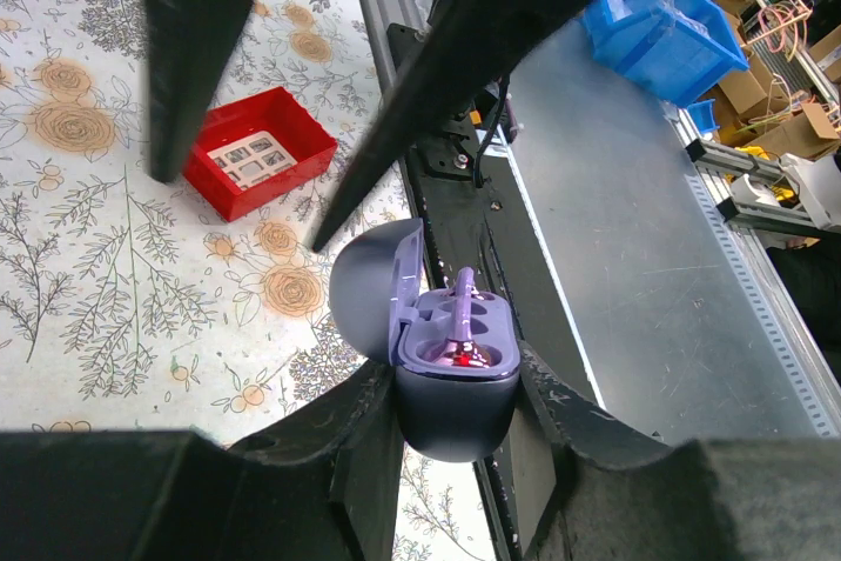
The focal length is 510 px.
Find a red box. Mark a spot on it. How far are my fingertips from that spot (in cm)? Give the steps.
Where the fingertips would meet: at (456, 351), depth: about 14.9 cm
Red box: at (269, 112), depth: about 39.0 cm
Ahead = object depth - fingertip depth = 39.0 - 14.9 = 24.1 cm
Right of the fingertips: about -14.9 cm
Down from the fingertips: about -15.5 cm
Distance = sqrt(ahead^2 + right^2 + down^2) = sqrt(24.1^2 + (-14.9)^2 + (-15.5)^2) = 32.3 cm
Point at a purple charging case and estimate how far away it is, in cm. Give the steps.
Location: (394, 322)
Opposite edges: (370, 230), (501, 443)
Span in pixels = sqrt((501 - 370)^2 + (443 - 230)^2) = 250 px
Real span: about 5.5 cm
Distance = focal length * real span / span in pixels = 510 * 5.5 / 250 = 11.2 cm
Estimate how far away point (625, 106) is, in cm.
74.8
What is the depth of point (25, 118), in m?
0.310
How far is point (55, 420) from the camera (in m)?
0.249
